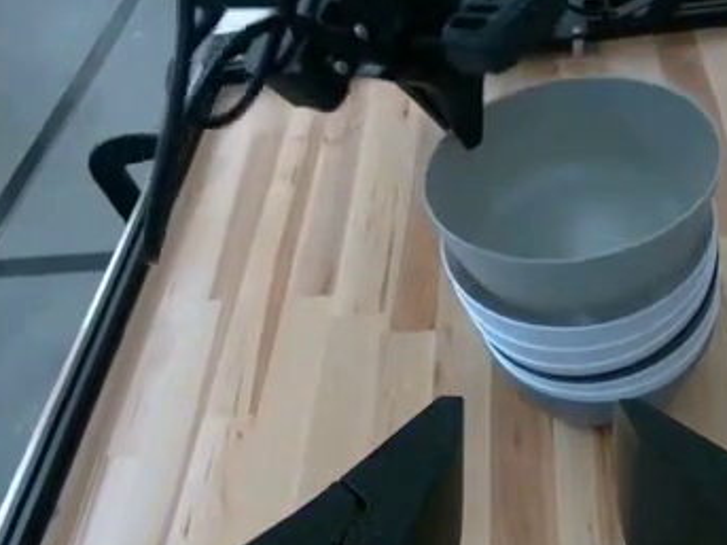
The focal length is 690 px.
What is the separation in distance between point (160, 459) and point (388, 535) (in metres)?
0.505

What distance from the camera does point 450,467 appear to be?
81 mm

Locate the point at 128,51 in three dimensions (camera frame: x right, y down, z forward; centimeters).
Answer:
(-88.1, -84.5, 289.4)

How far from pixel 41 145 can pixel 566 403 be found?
2.523 meters

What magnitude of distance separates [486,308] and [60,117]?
2608 mm

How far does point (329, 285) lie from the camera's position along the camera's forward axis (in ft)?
1.974

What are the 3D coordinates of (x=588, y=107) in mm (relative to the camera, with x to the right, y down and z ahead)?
(136, -101, 405)

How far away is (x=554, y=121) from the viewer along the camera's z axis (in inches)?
16.27

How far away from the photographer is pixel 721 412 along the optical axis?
1.407 ft

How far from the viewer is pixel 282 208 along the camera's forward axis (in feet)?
2.248

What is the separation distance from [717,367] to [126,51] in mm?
2850

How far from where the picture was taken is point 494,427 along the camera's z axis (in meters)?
0.471

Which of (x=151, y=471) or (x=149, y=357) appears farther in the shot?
(x=149, y=357)

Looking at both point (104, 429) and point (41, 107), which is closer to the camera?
point (104, 429)

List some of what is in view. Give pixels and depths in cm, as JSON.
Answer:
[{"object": "grey bowl", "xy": [579, 191], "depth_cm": 41.7}]

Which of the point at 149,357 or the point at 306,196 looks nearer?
the point at 149,357

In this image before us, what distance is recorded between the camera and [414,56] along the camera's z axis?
1.179ft

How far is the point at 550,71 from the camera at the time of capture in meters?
0.727
